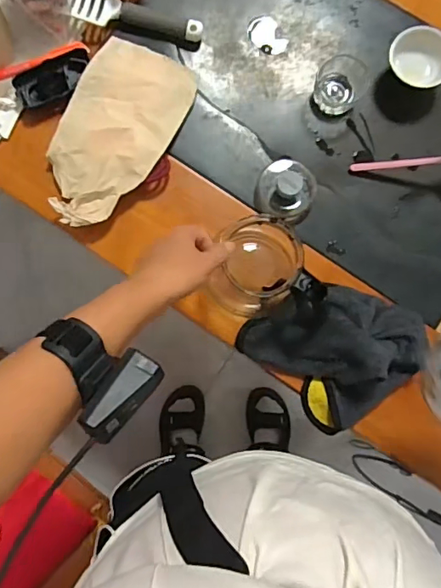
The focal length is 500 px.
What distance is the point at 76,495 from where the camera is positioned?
0.894 m

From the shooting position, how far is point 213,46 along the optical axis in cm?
70.4

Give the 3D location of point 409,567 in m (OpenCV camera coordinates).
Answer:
(0.121, 0.176, 0.337)

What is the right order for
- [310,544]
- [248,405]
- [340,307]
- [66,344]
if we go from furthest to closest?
1. [248,405]
2. [340,307]
3. [66,344]
4. [310,544]

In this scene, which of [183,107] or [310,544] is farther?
[183,107]

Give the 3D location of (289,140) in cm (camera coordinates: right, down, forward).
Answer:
(9.6, -21.6, 70.5)

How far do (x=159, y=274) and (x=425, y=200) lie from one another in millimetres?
428

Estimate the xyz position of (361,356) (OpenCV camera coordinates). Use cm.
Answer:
(16.5, 7.3, 60.5)

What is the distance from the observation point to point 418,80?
2.207 feet

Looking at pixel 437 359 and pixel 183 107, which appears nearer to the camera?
pixel 437 359

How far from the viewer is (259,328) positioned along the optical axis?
0.647 meters

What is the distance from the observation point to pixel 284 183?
0.653 metres

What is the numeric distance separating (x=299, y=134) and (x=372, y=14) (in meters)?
0.203

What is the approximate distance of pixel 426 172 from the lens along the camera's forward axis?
69.6 centimetres

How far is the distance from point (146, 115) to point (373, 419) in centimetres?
50.9

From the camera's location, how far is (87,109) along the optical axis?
65.8 cm

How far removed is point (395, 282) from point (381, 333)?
0.090m

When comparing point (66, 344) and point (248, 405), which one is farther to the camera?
point (248, 405)

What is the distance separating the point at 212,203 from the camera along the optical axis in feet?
2.200

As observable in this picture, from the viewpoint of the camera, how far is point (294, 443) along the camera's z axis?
131.9 centimetres

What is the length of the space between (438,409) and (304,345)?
0.226 meters

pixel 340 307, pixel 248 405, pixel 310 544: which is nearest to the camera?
pixel 310 544

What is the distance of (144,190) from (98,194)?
0.203 ft
